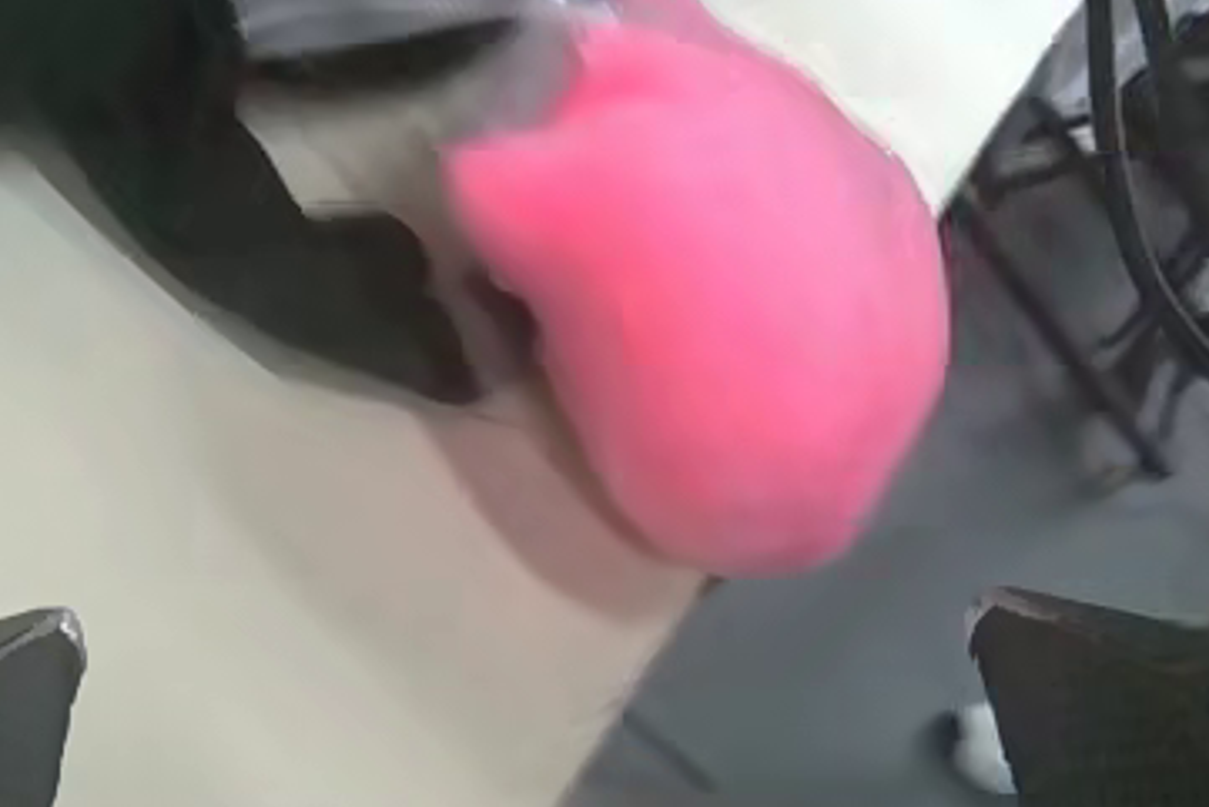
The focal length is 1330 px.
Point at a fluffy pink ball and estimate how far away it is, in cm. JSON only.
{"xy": [715, 309], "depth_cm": 18.7}
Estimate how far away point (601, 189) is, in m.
0.187
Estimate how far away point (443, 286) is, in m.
0.217
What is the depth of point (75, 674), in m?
0.104
